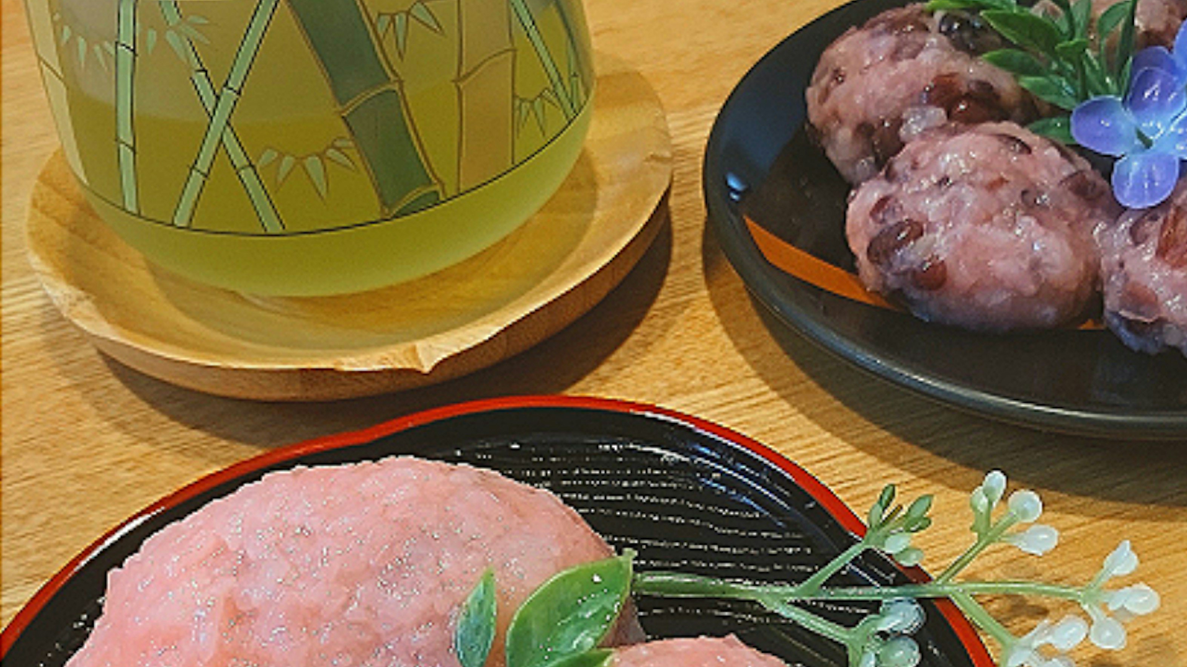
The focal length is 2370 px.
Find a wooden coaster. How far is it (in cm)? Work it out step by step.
Pixel: (385, 316)
Edge pixels: (78, 327), (661, 223)
Apparent size = √((661 - 78)² + (327 - 223)²) = 592 px
Physical size ≈ 10.3 cm
Depth = focal length × physical size / apparent size = 2370 × 10.3 / 592 = 41.2 cm
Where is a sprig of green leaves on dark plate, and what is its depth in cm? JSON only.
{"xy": [598, 604], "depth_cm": 31.7}
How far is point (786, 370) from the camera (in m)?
0.411
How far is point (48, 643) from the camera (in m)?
0.350
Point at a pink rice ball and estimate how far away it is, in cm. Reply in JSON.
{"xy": [285, 628], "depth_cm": 32.0}
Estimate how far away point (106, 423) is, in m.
0.413
